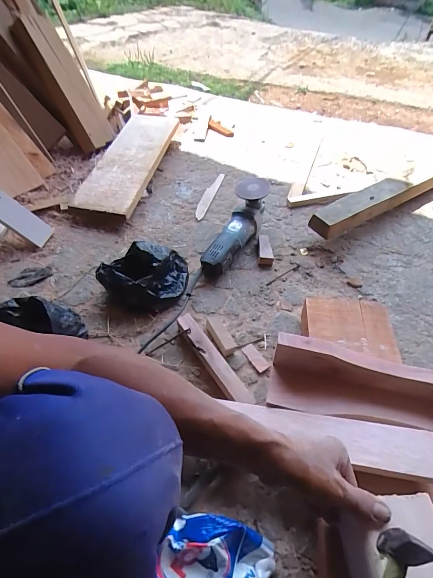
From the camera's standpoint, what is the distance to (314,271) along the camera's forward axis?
0.810 m

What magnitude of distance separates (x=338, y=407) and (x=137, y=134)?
957mm

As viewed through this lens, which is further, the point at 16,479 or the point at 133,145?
the point at 133,145

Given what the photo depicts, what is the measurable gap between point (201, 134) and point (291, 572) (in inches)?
49.50

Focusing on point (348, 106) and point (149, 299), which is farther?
point (348, 106)

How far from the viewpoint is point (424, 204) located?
967mm

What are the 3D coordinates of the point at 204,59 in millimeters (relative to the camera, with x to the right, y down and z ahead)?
(-71, -1410, 2076)

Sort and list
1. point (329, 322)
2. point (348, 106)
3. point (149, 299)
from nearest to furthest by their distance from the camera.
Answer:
point (329, 322)
point (149, 299)
point (348, 106)

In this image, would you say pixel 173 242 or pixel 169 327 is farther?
pixel 173 242

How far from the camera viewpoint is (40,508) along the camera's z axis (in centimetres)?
15.3

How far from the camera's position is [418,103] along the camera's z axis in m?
1.658

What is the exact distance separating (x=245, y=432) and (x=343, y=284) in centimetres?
53.3

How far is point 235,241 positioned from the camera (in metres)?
0.791

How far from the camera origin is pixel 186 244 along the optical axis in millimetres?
864

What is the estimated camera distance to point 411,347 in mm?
654

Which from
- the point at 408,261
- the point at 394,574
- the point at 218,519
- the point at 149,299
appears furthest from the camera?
the point at 408,261

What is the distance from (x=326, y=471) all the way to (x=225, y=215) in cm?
72.5

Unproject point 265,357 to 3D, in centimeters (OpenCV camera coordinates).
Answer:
(9.5, 13.1, 65.2)

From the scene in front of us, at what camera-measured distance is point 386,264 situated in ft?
2.633

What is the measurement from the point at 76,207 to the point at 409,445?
0.870m

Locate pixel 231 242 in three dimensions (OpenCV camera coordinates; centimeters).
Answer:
(3.5, -10.9, 78.5)

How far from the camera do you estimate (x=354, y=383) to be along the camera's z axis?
1.656 ft

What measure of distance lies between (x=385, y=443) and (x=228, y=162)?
935 mm
